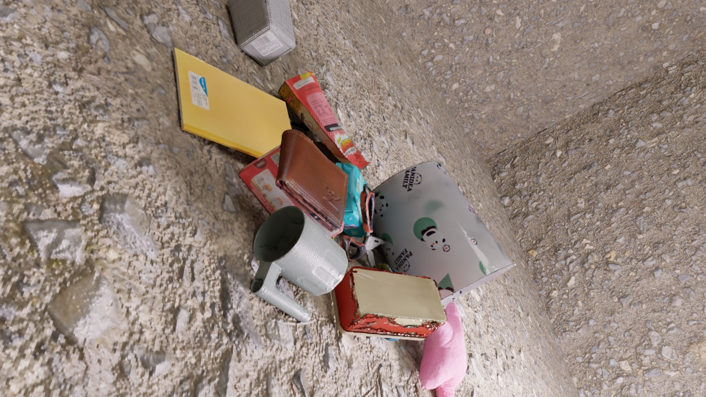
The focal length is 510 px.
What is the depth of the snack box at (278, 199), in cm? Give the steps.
Edges: (268, 153), (332, 237)
Real span across the view ≈ 15.1 cm
Span in the image = √((332 - 268)² + (237 - 153)²) = 106 px
Distance = focal length × real span / span in the image = 510 × 15.1 / 106 = 72.7 cm
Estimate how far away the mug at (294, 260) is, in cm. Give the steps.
Edges: (259, 226), (335, 287)
Real span across the view ≈ 12.6 cm
Span in the image = √((335 - 259)² + (287 - 226)²) = 97 px
Distance = focal length × real span / span in the image = 510 × 12.6 / 97 = 66.2 cm
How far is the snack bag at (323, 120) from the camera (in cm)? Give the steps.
Edges: (301, 74), (360, 169)
Real span across the view ≈ 20.8 cm
Span in the image = √((360 - 301)² + (169 - 74)²) = 112 px
Distance = focal length × real span / span in the image = 510 × 20.8 / 112 = 94.7 cm
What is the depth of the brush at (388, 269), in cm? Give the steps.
Edges: (382, 262), (395, 341)
Real span across the view ≈ 13.8 cm
Span in the image = √((395 - 382)² + (341 - 262)²) = 80 px
Distance = focal length × real span / span in the image = 510 × 13.8 / 80 = 88.0 cm
